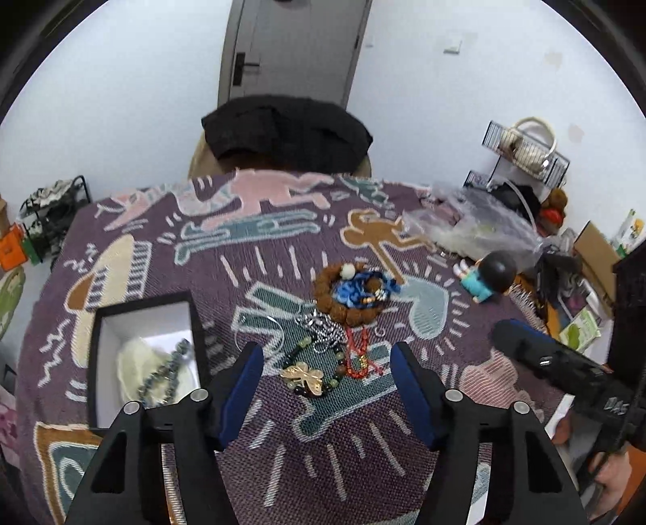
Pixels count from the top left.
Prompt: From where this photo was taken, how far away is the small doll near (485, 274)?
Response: 312 mm

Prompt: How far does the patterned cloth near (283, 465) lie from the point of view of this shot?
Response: 160 mm

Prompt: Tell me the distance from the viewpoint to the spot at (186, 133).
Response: 1203 mm

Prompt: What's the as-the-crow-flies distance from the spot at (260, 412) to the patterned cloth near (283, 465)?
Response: 51 mm

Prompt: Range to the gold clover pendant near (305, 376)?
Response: 217 mm

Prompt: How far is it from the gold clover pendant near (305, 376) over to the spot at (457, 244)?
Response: 305 mm

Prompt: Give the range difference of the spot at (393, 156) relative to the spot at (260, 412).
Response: 1001 mm

